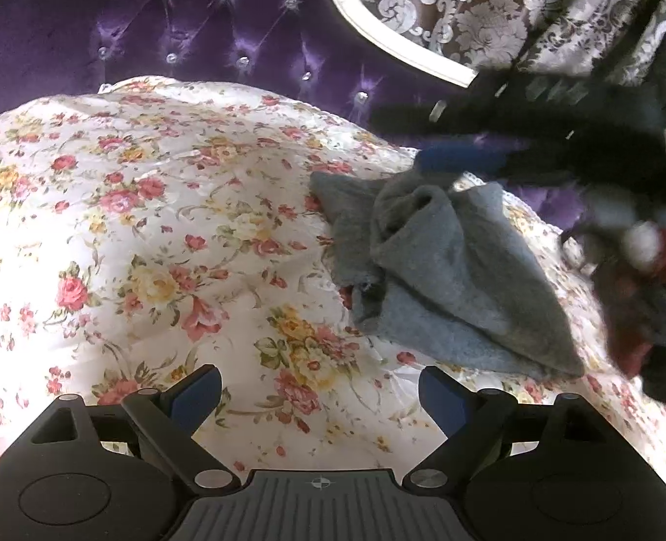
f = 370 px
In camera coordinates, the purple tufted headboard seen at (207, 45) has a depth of 42.1 centimeters.
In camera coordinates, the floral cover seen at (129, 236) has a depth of 19.0 centimeters.
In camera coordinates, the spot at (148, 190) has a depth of 22.3 centimeters.
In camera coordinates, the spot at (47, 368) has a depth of 12.9 centimeters.
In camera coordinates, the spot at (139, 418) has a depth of 7.5 centimeters.
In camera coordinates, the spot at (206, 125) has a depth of 33.2 centimeters.
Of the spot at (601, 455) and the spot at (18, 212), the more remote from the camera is the spot at (18, 212).
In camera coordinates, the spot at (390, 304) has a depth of 21.4 centimeters.
